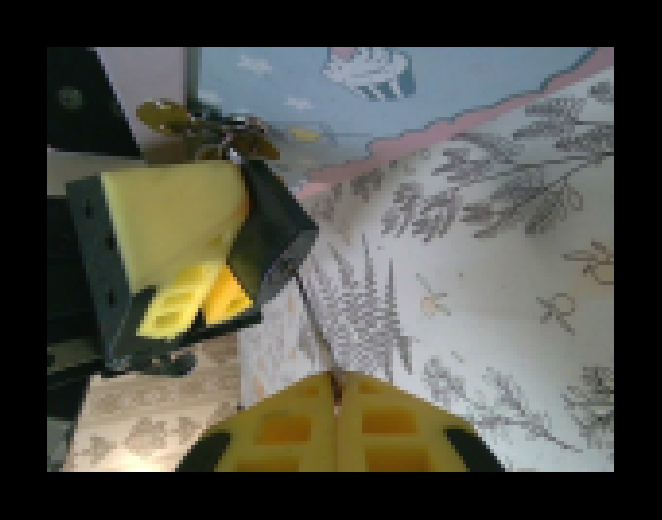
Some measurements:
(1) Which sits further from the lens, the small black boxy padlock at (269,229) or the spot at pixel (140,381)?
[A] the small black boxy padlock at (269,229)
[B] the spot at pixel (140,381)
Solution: B
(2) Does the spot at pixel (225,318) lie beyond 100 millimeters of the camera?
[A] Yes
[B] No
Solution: A
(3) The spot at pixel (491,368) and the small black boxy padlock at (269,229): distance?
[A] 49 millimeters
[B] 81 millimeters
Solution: B
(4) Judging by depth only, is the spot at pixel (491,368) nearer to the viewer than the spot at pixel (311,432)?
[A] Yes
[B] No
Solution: B
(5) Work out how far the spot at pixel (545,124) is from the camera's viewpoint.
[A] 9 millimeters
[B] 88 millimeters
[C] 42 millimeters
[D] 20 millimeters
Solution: B
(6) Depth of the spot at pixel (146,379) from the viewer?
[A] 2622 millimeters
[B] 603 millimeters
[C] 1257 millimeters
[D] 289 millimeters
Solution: B
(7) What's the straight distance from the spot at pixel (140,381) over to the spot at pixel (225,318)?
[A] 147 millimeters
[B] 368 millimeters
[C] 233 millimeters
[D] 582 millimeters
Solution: D
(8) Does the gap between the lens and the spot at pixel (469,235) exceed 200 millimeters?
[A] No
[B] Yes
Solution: A
